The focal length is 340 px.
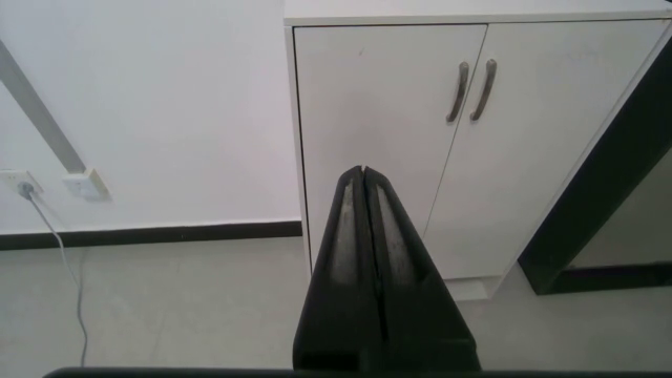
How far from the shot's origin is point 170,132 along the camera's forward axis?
76.4cm

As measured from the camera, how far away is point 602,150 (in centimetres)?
68.1

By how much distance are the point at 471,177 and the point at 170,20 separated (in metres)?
0.593

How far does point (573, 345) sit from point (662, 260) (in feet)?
1.120

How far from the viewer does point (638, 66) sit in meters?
0.458

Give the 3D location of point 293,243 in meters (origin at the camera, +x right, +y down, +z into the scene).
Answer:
(-0.120, 0.146, 1.039)

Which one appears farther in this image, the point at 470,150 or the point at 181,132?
the point at 181,132

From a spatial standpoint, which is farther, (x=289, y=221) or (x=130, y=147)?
(x=289, y=221)

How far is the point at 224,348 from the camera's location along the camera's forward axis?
0.842 m

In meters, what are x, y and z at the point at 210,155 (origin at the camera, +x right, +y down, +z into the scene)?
(-0.293, -0.093, 0.821)

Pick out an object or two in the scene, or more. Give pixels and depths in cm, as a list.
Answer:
- cabinet [461, 137]: 51.5 cm
- handles [461, 90]: 45.0 cm

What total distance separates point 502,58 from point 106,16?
0.641 meters

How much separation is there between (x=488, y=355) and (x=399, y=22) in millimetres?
813

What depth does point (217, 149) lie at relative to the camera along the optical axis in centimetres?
80.7

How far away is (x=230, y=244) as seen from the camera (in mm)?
1030

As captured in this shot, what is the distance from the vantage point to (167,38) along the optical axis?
623 mm

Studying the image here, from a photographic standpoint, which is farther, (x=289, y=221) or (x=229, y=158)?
(x=289, y=221)

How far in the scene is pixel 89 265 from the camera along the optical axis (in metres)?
0.975
